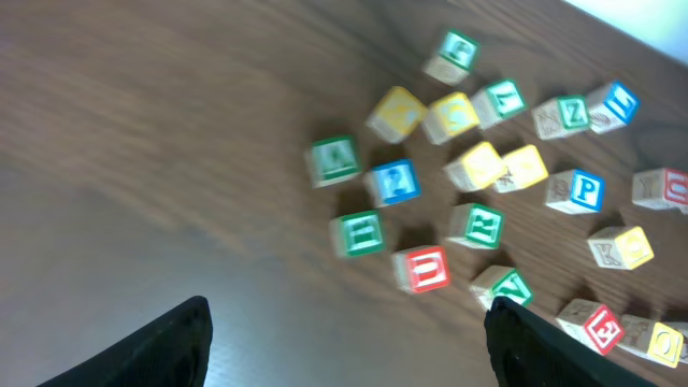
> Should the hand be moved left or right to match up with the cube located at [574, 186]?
right
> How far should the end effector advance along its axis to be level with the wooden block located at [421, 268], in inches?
5.5 inches
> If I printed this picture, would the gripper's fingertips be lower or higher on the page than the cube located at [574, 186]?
lower
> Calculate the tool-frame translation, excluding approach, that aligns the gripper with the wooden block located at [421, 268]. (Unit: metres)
right 0.056 metres, then down 0.092 metres
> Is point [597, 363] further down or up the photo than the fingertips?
down
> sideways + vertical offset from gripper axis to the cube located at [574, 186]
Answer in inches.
right 7.6 inches, then down 2.0 inches
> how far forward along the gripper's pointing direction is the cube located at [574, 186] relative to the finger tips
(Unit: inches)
7.7 inches
